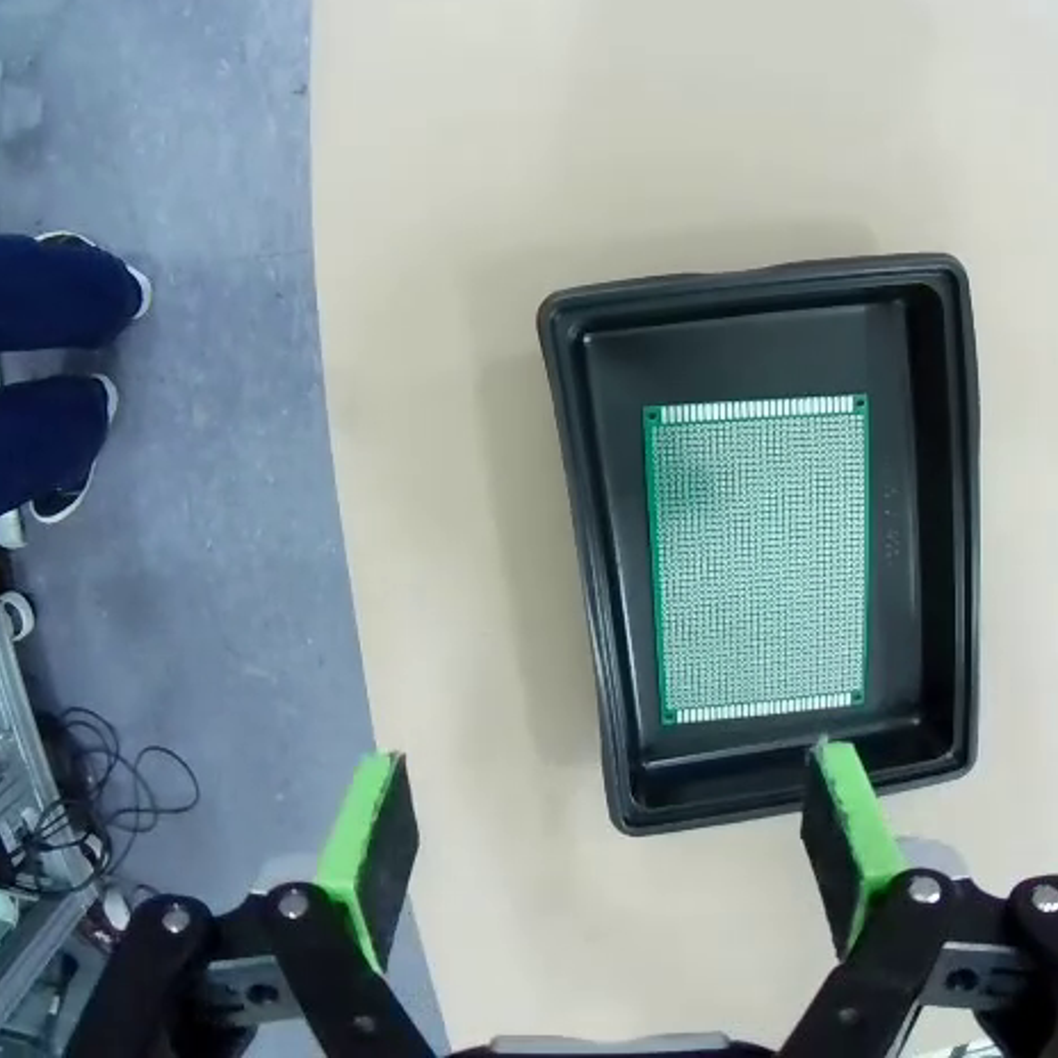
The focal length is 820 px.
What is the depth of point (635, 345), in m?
0.27
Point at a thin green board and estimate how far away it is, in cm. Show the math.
Position in the image: (758, 486)
Edge pixels: (653, 565), (867, 554)
Apparent size = √((867 - 653)² + (565 - 554)²) = 214 px
Actual size ≈ 7.9 cm
Distance = focal length × actual size / apparent size = 820 × 7.9 / 214 = 30.3 cm
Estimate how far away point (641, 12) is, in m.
0.24
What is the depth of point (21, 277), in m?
0.72
